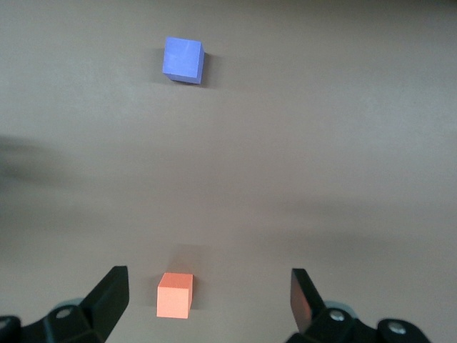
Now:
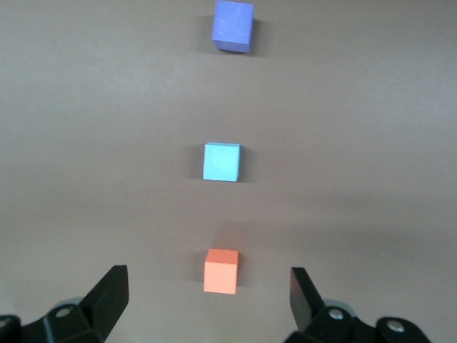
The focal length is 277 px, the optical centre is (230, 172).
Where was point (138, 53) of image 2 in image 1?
[93, 81]
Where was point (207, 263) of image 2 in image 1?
[160, 288]
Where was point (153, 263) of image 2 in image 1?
hidden
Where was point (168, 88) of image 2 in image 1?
[123, 116]
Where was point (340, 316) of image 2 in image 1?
on the gripper
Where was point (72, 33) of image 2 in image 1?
[25, 60]
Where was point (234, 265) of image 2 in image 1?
[188, 289]
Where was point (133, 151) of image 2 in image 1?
[87, 176]
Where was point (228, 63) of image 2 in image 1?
[181, 93]
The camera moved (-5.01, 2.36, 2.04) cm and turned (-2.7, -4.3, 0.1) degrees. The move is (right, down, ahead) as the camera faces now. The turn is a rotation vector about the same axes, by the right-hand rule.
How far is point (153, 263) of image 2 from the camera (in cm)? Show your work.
Match in image 1: hidden, so can't triangulate
Depth by eye ≈ 58.9 cm
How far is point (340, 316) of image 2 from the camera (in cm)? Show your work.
Match in image 1: it moves with the camera, so can't triangulate
Depth by eye ≈ 10.2 cm
